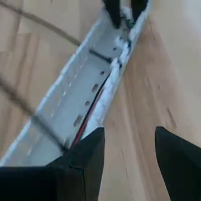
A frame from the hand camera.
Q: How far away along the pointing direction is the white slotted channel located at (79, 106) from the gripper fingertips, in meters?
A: About 0.101 meters.
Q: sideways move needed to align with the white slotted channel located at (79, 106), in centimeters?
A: Left: 4.9 centimeters.
